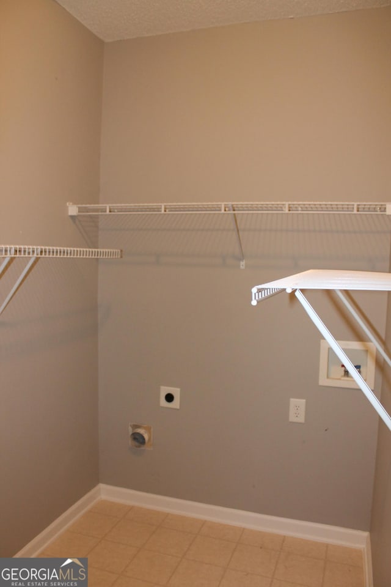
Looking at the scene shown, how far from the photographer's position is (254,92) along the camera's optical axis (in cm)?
223

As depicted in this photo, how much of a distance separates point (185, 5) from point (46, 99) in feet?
2.38

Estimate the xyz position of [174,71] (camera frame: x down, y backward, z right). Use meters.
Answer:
(-1.07, -2.33, -0.10)

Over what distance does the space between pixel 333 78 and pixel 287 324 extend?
1108 mm

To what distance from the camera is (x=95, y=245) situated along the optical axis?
2.47m

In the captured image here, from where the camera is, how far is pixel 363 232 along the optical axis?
211 centimetres

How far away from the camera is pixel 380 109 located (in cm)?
206

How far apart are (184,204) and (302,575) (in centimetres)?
164

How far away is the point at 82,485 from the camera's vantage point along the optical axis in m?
2.45

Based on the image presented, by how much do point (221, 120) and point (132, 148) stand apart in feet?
1.54

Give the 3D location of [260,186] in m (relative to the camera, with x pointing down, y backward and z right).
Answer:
(-0.49, -2.24, 0.30)

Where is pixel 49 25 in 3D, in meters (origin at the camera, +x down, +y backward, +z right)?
(-1.13, -2.04, -0.62)

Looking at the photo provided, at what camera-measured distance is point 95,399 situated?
2.54 metres

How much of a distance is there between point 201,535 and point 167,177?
1.73 m

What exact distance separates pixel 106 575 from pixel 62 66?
218 cm

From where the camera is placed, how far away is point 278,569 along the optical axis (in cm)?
205

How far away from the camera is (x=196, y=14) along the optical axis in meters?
2.16

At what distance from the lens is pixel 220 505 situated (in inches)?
94.7
